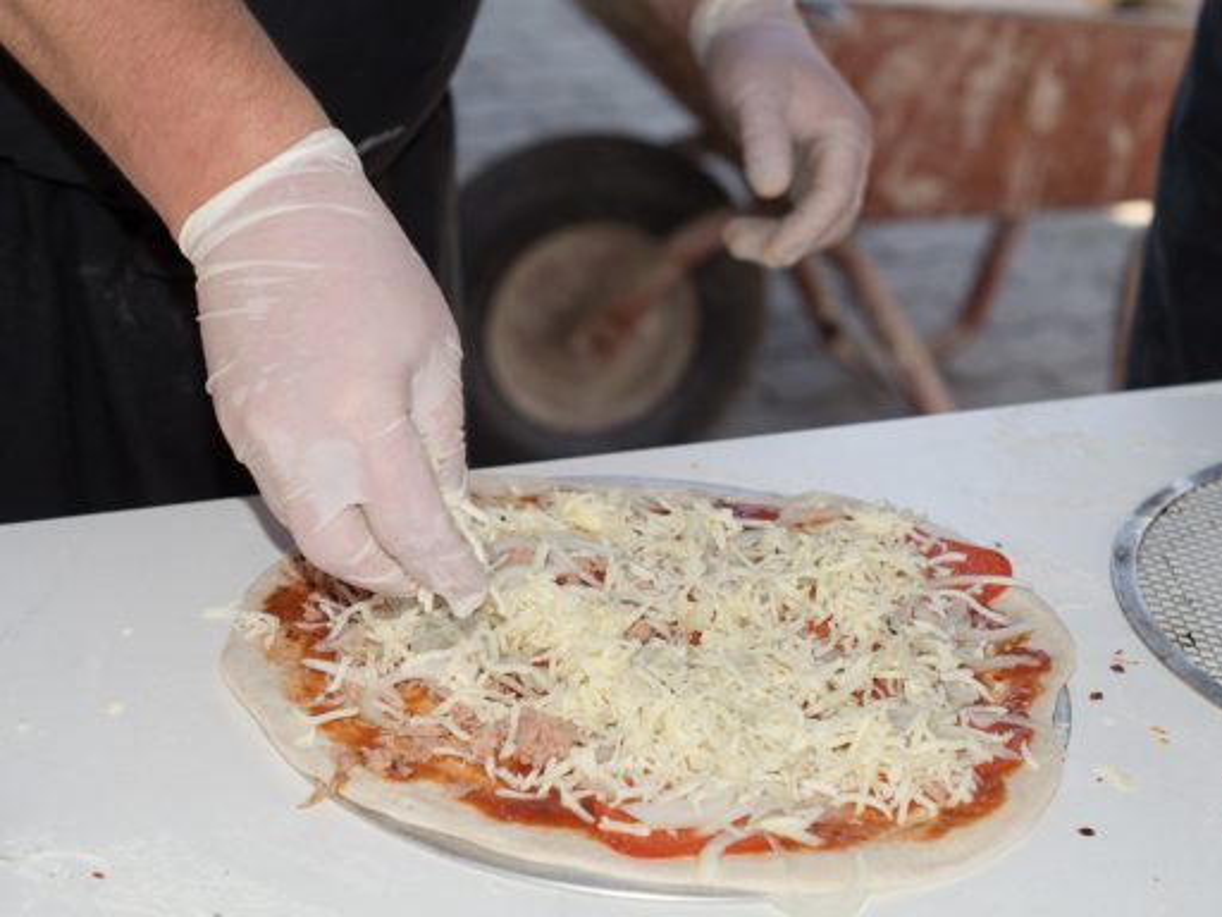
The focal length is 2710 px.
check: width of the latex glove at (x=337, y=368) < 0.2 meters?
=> yes
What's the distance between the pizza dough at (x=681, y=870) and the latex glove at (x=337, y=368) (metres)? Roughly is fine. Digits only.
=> 0.26
